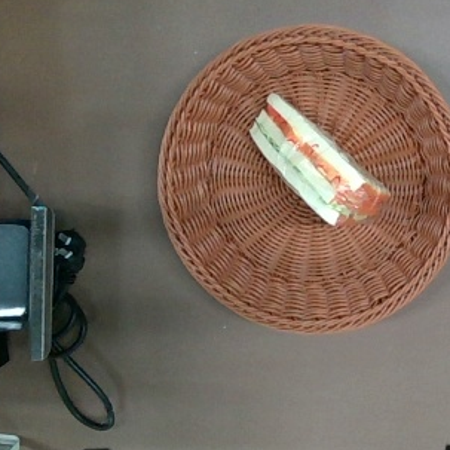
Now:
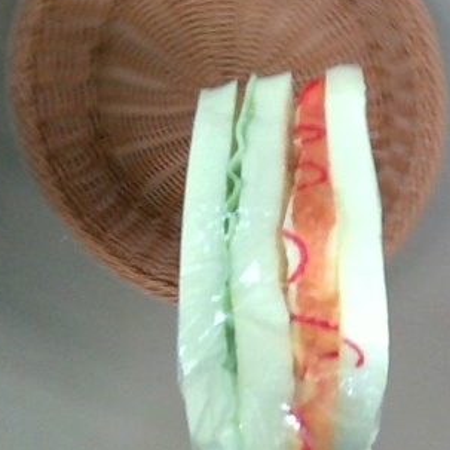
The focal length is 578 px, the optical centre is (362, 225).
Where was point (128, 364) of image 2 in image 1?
[301, 406]
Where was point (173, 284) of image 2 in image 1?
[318, 320]
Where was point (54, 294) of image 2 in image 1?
[230, 374]
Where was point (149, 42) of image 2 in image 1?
[239, 163]
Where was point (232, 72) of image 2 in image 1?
hidden
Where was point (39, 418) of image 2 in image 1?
out of view
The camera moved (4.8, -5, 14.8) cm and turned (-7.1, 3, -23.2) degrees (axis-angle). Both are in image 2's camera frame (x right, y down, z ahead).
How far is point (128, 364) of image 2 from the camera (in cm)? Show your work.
In image 1: (301, 406)
Lens distortion: small
Without the rotation = (301, 406) rotated by (7.1, -3, 23.2) degrees = (222, 290)
Parallax in x = 222 − 128 = 94 px
Pixels from centre = 222 − 362 = -140 px
Depth = (focal length × move right − pixels from centre × move ahead) ÷ parallax = (578 × 4.8 − (-140) × 14.8) ÷ 94 = (2774.4 − (-2072)) ÷ 94 = 4846.4 ÷ 94 = 51.6 cm
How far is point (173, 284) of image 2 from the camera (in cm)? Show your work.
In image 1: (318, 320)
Lens distortion: small
Without the rotation = (318, 320) rotated by (7.1, -3, 23.2) degrees = (269, 219)
Parallax in x = 269 − 173 = 96 px
Pixels from centre = 269 − 362 = -93 px
Depth = (focal length × move right − pixels from centre × move ahead) ÷ parallax = (578 × 4.8 − (-93) × 14.8) ÷ 96 = (2774.4 − (-1376.4)) ÷ 96 = 4150.8 ÷ 96 = 43.2 cm
